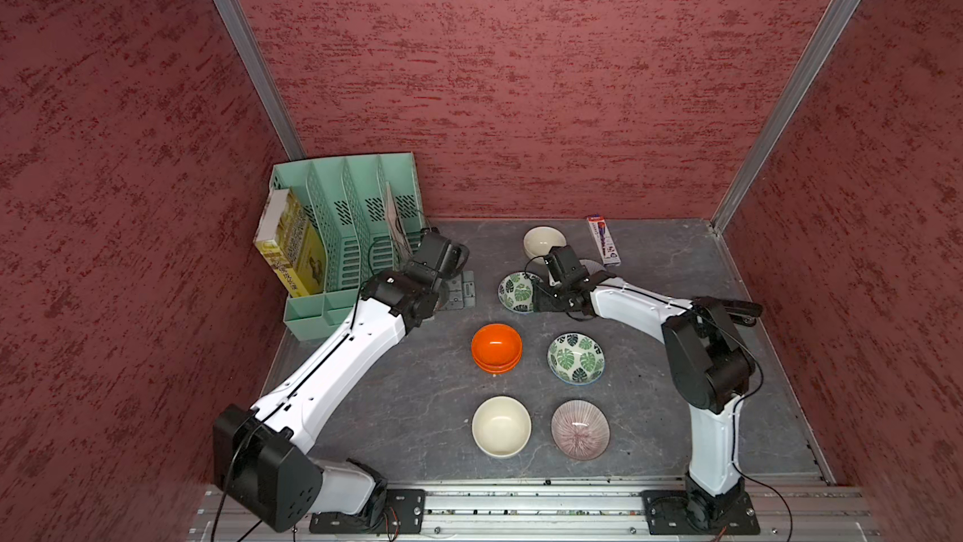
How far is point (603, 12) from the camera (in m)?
0.817
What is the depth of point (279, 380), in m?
0.944
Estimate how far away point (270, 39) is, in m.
0.869
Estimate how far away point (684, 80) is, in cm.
93.5
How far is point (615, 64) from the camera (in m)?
0.905
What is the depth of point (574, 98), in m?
0.966
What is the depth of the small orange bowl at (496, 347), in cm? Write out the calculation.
Endpoints: (471, 347), (521, 347)
Actual size ~ 11.2 cm
Size in the image = 521 - 471 = 50 px
Focal length ~ 410 px
Depth = focal length * actual size / size in the image = 410 * 11.2 / 50 = 91.8 cm
